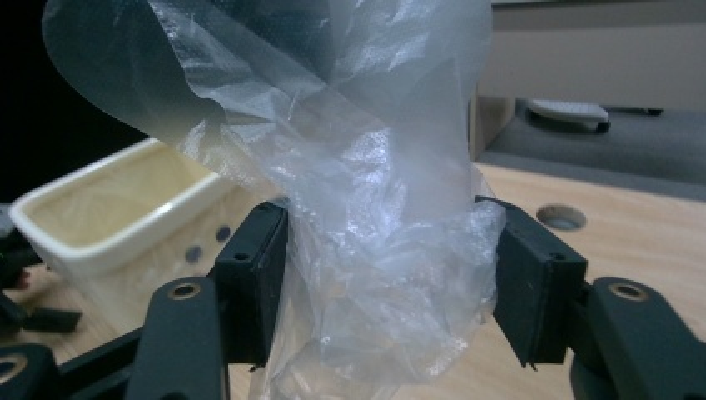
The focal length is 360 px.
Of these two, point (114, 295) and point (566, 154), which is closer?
point (114, 295)

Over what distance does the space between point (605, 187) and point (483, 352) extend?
295 millimetres

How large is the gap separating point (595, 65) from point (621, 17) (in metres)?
0.151

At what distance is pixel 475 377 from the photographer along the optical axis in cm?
27.5

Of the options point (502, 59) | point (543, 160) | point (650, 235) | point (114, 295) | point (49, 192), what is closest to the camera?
point (114, 295)

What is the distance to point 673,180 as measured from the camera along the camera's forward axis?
136.9 centimetres

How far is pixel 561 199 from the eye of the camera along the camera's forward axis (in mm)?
442

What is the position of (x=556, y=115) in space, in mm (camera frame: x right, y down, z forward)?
(1047, -428, 1842)

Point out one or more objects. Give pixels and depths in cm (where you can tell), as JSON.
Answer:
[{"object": "bin", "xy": [115, 207], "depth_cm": 35.1}, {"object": "crumpled bag", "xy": [375, 250]}]

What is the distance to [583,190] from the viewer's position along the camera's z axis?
44.8 cm

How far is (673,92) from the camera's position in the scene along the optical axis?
1.063m

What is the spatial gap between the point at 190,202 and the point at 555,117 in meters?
2.004

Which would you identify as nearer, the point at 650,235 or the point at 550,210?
the point at 650,235

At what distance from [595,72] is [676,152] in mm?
697

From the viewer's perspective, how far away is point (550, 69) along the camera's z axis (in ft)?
4.222

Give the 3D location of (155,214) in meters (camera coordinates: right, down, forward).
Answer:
(-0.140, 0.010, 0.257)

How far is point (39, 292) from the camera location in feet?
1.440

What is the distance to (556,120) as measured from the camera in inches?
76.31
